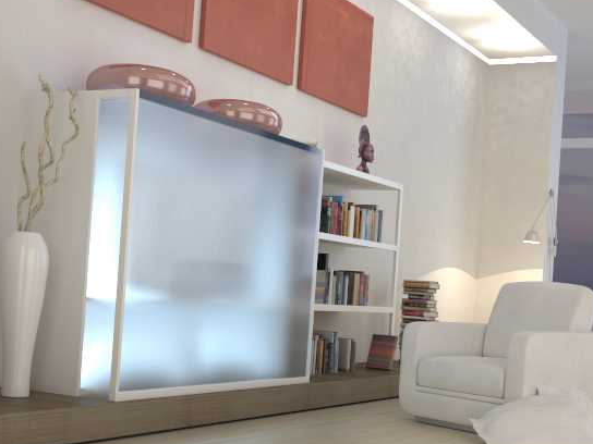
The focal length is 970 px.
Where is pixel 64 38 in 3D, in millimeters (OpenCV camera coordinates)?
(-1141, -906, 4975)

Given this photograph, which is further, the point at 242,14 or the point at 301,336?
the point at 242,14

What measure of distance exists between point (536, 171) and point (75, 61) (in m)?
5.79

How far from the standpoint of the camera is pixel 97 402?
4276 millimetres

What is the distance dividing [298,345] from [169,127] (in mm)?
1644

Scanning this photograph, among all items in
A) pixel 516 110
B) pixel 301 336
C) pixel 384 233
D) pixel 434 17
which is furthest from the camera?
pixel 516 110

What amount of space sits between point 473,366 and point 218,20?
8.50 feet

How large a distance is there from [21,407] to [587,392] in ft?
9.76

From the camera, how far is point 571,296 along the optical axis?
5449 millimetres

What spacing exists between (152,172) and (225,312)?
0.90 meters

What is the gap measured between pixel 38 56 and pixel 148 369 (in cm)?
161

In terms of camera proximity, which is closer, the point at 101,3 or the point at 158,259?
the point at 158,259

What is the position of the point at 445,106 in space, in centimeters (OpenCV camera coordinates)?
(140, -109, 906)

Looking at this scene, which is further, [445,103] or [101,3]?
[445,103]

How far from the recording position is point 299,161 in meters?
5.58

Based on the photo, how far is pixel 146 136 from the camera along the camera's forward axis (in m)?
4.46

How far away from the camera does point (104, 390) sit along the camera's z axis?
14.3 ft

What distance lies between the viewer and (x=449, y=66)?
29.9 feet

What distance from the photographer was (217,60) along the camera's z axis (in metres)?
6.04

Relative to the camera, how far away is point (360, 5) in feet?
24.9

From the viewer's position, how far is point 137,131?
14.5 ft

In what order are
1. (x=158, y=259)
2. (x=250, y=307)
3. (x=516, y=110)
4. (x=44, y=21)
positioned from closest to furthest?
(x=158, y=259), (x=44, y=21), (x=250, y=307), (x=516, y=110)

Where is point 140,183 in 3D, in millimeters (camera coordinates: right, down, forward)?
(-697, -170, 4430)
